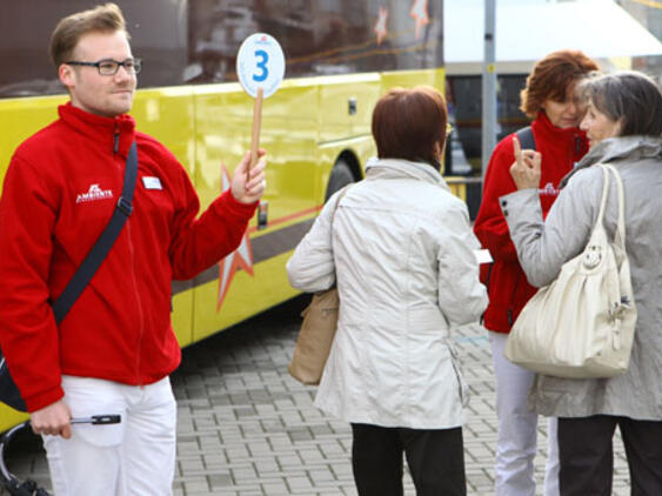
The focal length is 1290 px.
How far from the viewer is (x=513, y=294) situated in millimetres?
4437

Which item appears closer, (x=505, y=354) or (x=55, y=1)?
(x=505, y=354)

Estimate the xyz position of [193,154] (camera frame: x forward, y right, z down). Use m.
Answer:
(6.96, -0.74, -0.51)

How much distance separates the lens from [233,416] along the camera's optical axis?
23.0 feet

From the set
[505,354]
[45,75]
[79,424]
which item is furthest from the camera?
[45,75]

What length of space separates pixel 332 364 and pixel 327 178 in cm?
540

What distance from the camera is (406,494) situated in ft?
18.1

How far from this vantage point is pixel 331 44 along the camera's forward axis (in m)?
8.98

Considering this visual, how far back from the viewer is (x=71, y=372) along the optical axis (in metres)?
3.29

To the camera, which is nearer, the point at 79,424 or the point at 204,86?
the point at 79,424

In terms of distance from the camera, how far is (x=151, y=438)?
11.3 feet

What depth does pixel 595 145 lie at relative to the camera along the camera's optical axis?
12.6ft

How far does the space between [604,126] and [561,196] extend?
247 millimetres

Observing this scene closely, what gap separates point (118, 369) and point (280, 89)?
493 cm

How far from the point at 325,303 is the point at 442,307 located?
1.22 feet

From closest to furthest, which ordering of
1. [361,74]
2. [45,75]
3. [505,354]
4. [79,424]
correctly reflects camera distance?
[79,424] → [505,354] → [45,75] → [361,74]

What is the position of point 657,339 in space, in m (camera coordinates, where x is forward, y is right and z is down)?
(3.73, 0.95, 0.27)

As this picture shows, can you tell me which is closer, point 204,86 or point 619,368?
point 619,368

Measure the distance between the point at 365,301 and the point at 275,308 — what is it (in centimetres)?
637

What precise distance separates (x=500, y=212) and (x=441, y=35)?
23.8ft

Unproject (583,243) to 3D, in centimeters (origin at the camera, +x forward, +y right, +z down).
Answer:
(375, 74, -1)

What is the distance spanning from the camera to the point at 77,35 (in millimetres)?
3310

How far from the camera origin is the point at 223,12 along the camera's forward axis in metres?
7.37
